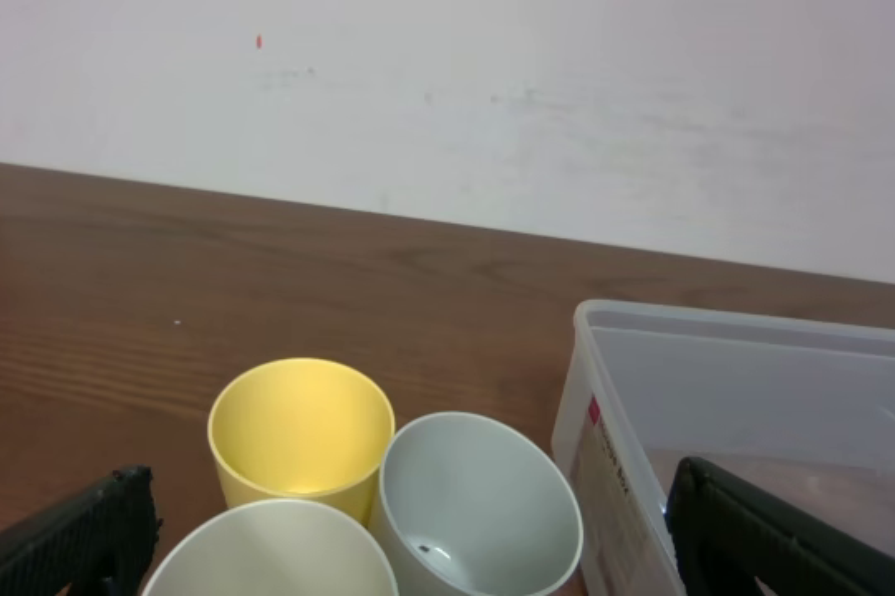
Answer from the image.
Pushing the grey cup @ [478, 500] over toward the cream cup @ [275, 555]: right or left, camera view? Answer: left
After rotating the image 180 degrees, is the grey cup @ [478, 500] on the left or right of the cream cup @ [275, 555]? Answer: left
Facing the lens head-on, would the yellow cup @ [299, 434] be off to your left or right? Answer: right
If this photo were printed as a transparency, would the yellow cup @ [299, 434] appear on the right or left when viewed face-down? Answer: right
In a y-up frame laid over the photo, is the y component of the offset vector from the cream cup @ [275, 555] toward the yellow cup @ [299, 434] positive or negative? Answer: positive
